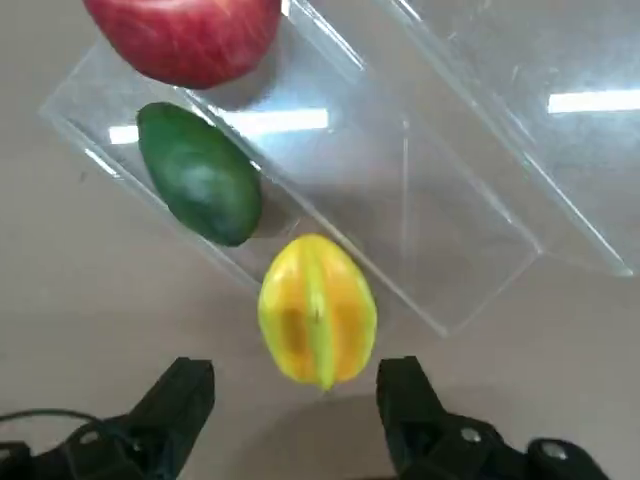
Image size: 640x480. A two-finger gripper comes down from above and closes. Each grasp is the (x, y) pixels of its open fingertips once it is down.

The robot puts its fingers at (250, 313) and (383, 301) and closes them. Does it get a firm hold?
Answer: Yes

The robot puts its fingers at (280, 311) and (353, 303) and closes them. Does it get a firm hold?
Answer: No

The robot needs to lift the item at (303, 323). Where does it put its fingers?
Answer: [[249, 312], [384, 298]]

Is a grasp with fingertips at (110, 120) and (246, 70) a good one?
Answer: No

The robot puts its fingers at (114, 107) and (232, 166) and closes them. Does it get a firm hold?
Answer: No

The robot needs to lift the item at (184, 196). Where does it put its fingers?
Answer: [[159, 208], [250, 131]]

